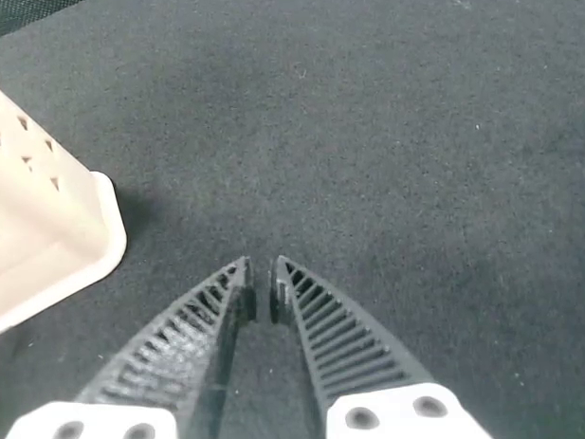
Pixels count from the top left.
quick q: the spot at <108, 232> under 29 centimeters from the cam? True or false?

true

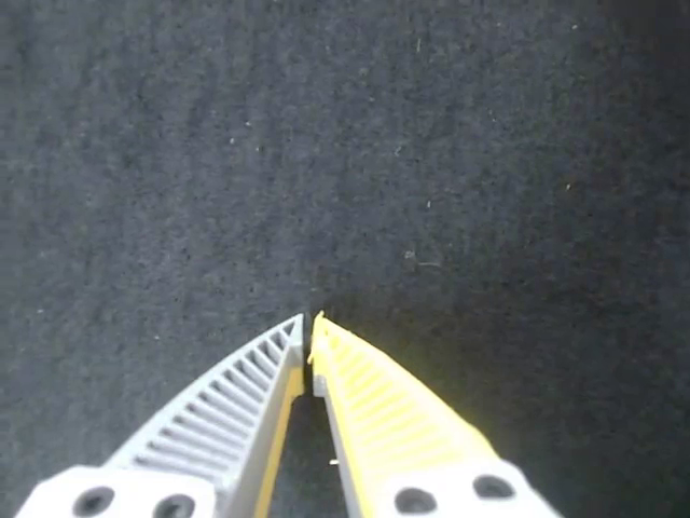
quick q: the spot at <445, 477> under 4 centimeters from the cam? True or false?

false

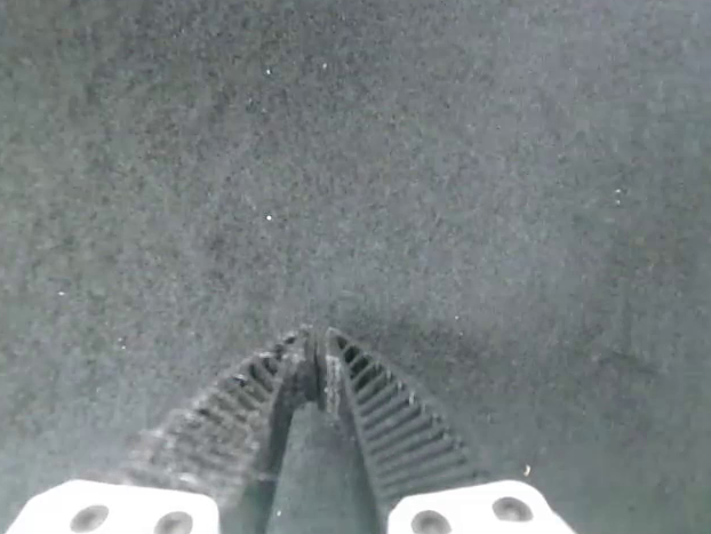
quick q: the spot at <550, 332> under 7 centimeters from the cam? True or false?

false

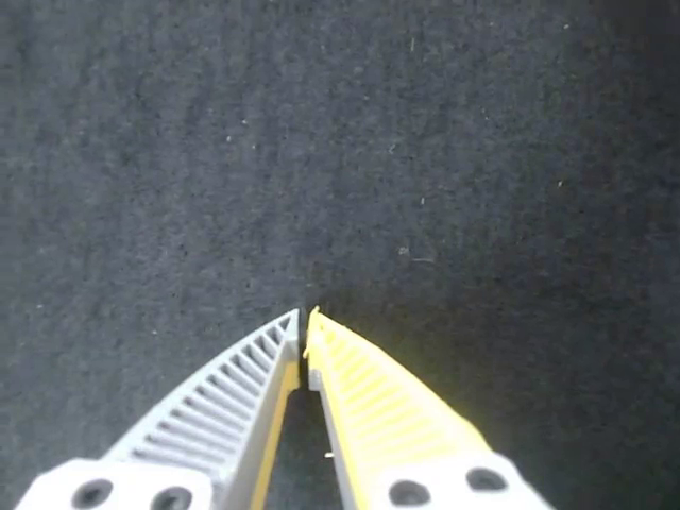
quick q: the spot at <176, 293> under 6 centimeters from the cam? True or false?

false

